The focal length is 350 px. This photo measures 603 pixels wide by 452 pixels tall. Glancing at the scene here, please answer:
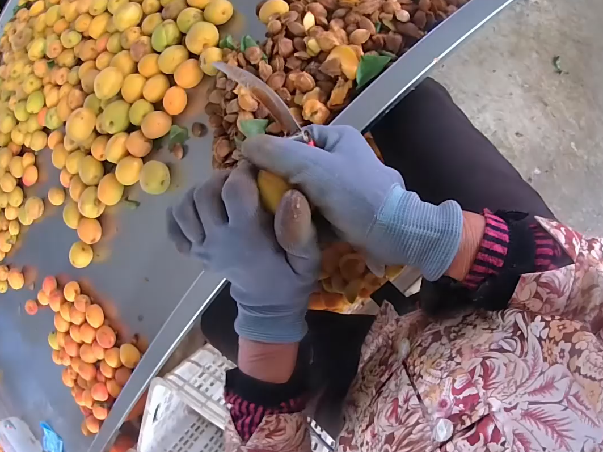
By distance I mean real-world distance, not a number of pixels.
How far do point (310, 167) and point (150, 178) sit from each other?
11.86 inches

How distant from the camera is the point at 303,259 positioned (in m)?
0.219

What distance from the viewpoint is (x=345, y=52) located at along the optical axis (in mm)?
314

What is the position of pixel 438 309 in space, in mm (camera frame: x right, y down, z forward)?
(102, 62, 242)

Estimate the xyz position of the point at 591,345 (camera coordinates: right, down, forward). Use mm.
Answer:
(123, 48, 104)

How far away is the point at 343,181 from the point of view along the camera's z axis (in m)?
0.187

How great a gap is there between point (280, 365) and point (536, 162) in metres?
0.682

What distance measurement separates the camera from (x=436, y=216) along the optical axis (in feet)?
0.608

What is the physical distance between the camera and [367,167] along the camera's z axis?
199 mm

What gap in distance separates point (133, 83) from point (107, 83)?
3.8 cm

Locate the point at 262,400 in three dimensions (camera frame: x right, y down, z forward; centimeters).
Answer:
(-3.6, 13.8, 25.6)

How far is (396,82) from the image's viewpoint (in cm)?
29.6

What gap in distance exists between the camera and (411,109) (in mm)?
337

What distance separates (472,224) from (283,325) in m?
0.153

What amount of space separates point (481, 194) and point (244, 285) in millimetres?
248

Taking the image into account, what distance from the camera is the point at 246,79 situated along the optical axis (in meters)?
0.204

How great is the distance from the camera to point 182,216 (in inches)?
8.86
